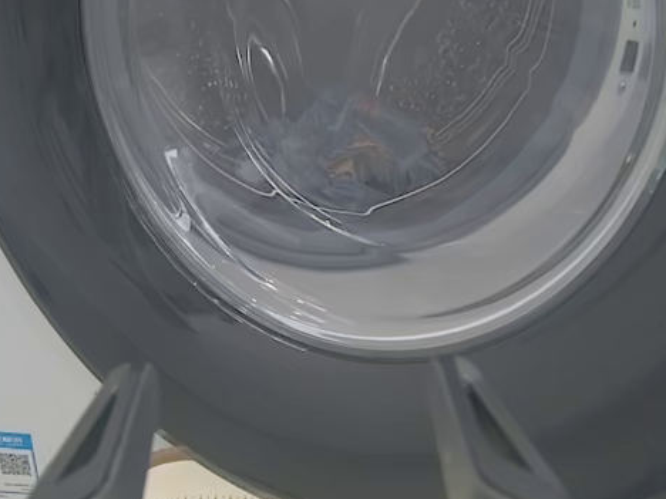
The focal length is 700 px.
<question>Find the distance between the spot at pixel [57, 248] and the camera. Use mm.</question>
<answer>391 millimeters</answer>
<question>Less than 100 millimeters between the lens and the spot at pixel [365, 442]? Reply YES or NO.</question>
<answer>NO</answer>
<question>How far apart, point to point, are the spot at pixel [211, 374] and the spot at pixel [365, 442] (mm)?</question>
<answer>92 millimeters</answer>
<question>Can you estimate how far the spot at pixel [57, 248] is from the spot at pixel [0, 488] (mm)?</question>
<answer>270 millimeters</answer>
